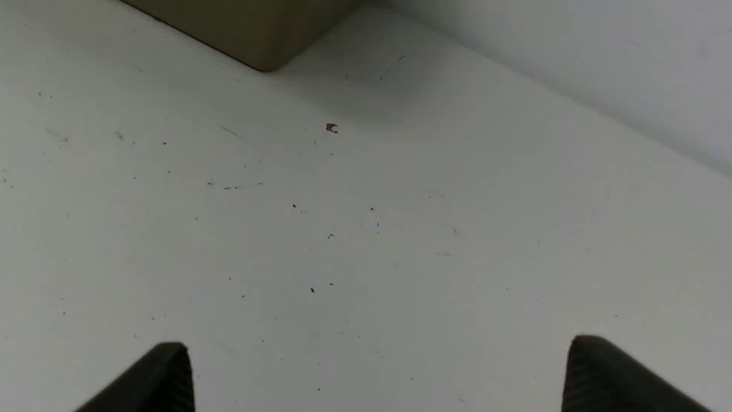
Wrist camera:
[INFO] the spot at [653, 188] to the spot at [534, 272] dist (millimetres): 172
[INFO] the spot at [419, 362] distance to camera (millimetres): 308
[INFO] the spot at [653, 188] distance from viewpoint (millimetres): 502
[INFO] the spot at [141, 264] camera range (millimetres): 298
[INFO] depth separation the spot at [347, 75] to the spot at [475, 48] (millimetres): 107
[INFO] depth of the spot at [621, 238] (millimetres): 438
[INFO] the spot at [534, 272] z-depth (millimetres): 384
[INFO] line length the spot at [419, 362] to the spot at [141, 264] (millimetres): 130
